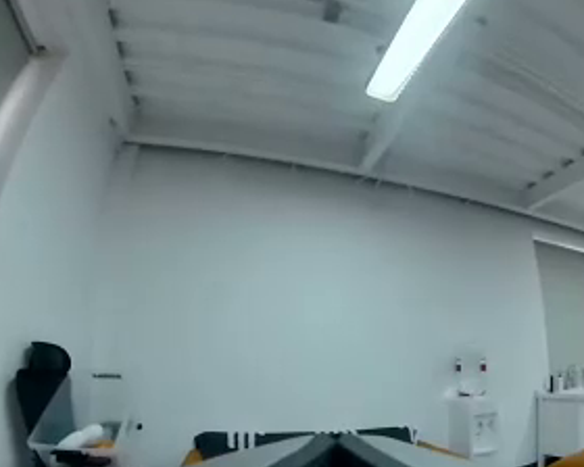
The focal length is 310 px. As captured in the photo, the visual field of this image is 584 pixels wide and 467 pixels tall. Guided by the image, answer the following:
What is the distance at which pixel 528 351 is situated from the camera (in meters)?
2.448

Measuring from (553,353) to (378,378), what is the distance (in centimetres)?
225.2

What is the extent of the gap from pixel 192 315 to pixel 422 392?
72.94 inches

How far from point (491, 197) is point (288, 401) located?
107.81 inches

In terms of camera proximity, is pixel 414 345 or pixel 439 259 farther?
pixel 439 259

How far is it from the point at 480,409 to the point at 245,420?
1.786m

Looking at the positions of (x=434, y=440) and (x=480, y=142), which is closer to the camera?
(x=434, y=440)

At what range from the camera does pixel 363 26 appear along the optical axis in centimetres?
164.9

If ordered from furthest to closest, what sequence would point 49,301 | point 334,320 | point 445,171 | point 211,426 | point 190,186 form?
1. point 445,171
2. point 190,186
3. point 334,320
4. point 211,426
5. point 49,301

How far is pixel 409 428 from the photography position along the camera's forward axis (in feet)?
6.587

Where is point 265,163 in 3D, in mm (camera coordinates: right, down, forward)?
(-223, -591, 2680)

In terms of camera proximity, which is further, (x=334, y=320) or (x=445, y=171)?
(x=445, y=171)

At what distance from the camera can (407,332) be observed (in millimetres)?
2309

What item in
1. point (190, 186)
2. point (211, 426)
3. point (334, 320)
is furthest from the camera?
point (190, 186)

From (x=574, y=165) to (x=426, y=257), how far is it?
1.759 metres

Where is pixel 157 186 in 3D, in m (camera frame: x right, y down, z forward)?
(-1.050, -0.380, 2.432)

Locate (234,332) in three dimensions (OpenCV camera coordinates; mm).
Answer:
(-410, 679, 2111)

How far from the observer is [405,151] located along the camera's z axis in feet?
8.691

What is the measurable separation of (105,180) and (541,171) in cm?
384.5

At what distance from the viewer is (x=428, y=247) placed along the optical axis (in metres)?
2.652

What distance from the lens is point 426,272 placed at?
2.554 metres

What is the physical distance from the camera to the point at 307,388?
6.666ft

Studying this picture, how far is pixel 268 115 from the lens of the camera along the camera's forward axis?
2.432 m
